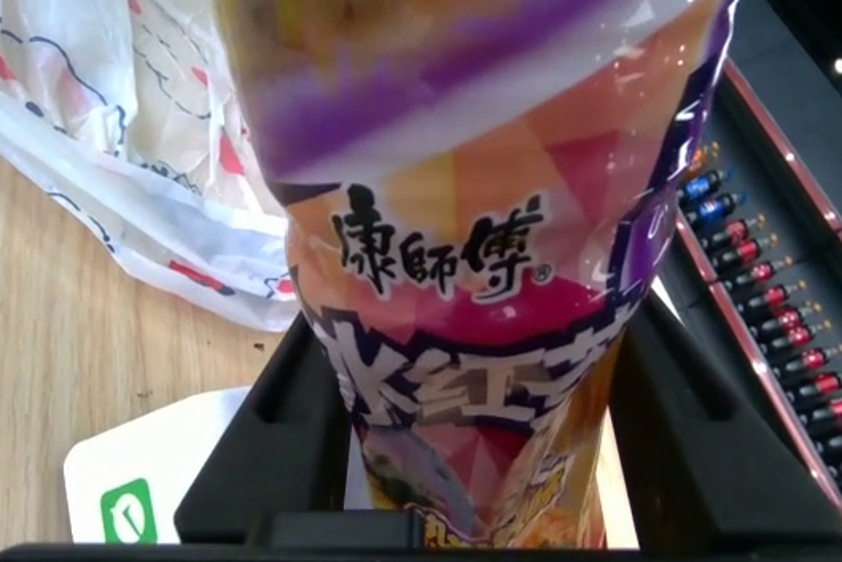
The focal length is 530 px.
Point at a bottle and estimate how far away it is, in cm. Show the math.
Location: (736, 257)
Endpoints: (715, 267), (776, 238)
Size in pixels = √((776 − 715)² + (267 − 238)²) = 68 px
Physical size ≈ 21.0 cm
Depth = focal length × physical size ÷ size in pixels = 530 × 21.0 ÷ 68 = 163.7 cm
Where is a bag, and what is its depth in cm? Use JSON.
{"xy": [85, 81], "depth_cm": 22.1}
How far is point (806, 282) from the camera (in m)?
1.610
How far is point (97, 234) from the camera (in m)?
0.185
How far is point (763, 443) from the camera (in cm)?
7.5
